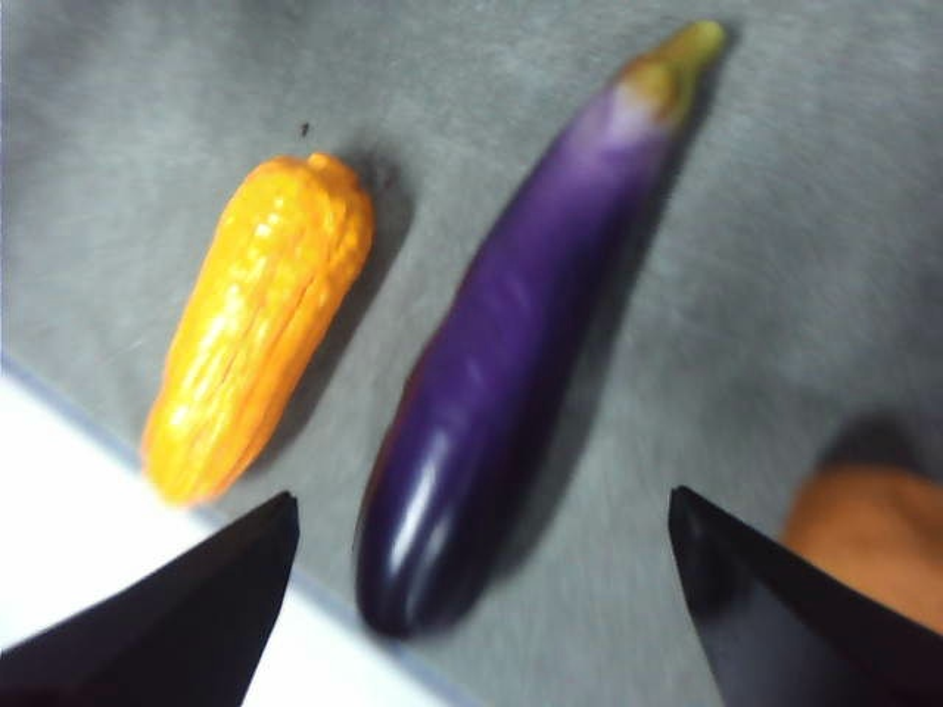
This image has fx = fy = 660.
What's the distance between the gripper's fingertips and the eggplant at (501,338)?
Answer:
7 cm away.
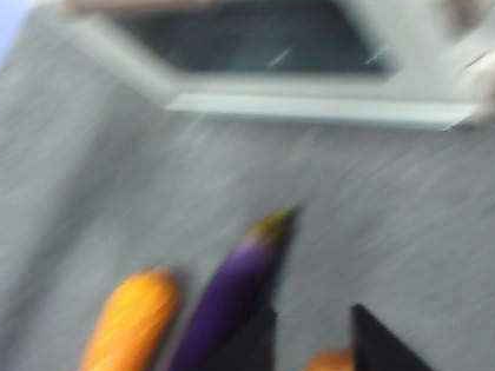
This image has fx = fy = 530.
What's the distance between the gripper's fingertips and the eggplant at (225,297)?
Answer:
27 cm away.
